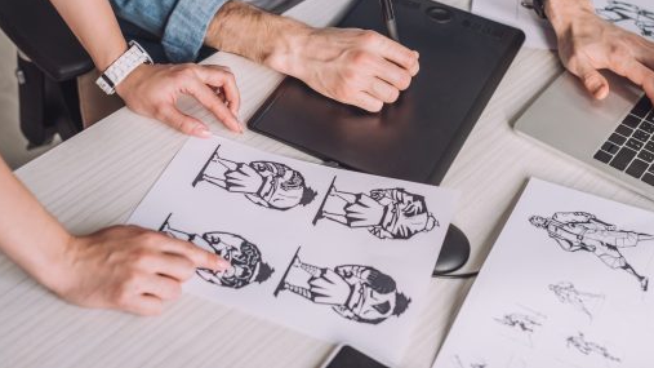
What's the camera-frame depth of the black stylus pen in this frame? 4.4 feet
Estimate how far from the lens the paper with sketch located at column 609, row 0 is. 4.7 feet
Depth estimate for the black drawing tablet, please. 4.2 feet
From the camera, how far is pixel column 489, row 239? 3.8 feet
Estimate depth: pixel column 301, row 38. 4.4 feet
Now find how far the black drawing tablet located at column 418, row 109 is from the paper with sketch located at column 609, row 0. 1.1 feet
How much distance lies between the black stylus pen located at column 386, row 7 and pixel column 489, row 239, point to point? 1.0 feet
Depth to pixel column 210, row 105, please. 4.2 feet
